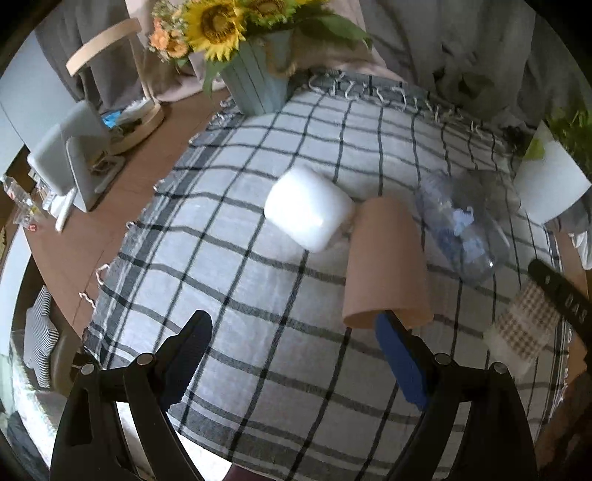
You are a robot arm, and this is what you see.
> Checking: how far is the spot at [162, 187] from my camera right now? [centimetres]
29.5 cm
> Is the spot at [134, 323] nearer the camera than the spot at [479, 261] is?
nope
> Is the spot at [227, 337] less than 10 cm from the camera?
nope
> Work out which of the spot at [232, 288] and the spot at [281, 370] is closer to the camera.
the spot at [281, 370]
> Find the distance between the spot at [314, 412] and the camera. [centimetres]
16.3 cm
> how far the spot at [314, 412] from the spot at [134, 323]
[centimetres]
21.5 cm
